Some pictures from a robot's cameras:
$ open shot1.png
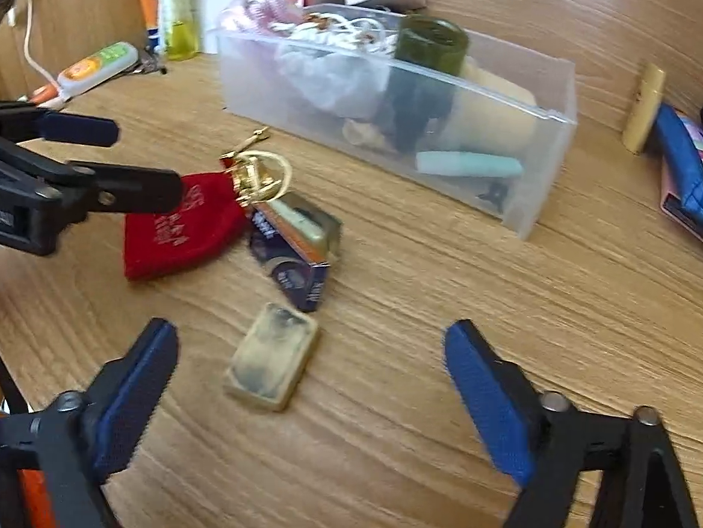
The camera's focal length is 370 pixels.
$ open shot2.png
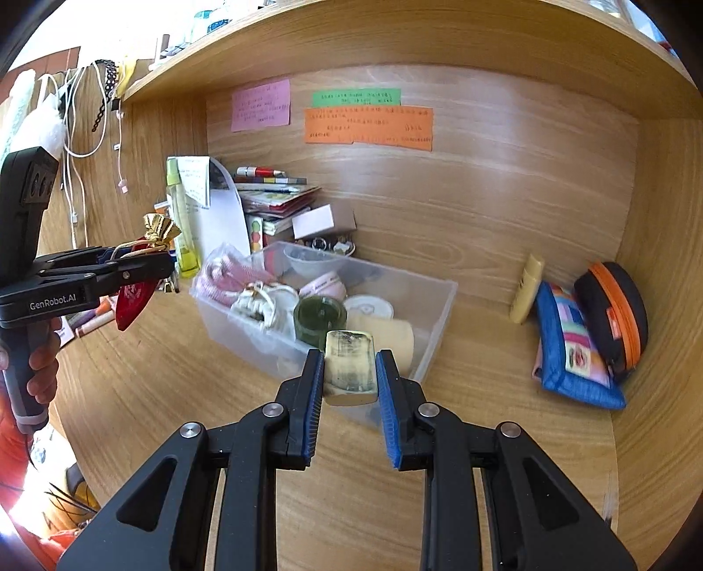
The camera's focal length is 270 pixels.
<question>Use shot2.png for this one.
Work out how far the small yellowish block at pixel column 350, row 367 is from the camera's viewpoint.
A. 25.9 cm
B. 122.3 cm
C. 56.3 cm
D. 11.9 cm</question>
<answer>D. 11.9 cm</answer>
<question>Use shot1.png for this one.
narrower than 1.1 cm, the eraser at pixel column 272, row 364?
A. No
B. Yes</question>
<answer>A. No</answer>
